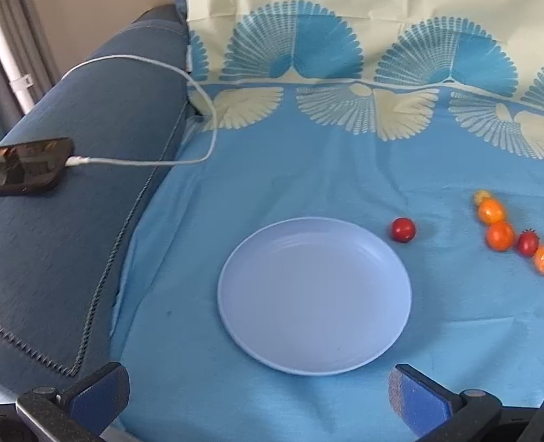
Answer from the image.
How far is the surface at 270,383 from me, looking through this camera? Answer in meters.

0.346 meters

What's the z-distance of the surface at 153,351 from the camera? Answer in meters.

0.378 meters

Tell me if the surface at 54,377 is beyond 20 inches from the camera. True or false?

false

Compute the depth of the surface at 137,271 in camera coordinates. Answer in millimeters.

459 millimeters

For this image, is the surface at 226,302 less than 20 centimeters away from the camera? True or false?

false

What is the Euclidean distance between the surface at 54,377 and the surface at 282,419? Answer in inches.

8.1 inches

